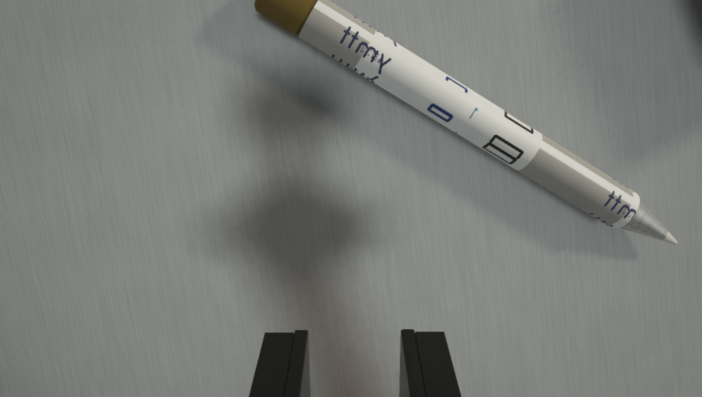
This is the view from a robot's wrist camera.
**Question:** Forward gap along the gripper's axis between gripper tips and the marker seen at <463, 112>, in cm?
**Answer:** Estimated 7.5 centimeters.

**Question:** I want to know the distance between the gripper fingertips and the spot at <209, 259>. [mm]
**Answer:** 85 millimeters, roughly.

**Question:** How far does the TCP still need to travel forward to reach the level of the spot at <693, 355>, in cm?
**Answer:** Looks like 8.0 centimeters.

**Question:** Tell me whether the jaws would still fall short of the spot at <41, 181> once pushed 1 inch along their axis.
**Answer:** Yes

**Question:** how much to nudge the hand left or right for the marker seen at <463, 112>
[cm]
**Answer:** Something like 3.1 centimeters right.

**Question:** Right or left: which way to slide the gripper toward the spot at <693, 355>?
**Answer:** Should be right.

